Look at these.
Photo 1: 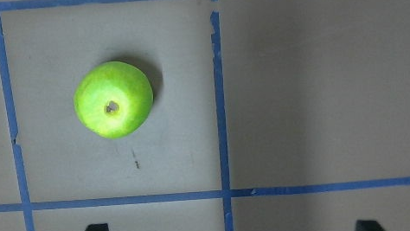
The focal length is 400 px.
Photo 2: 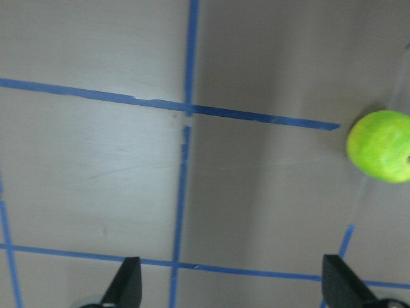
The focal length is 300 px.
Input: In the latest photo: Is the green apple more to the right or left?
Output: right
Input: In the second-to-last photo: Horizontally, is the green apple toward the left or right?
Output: left
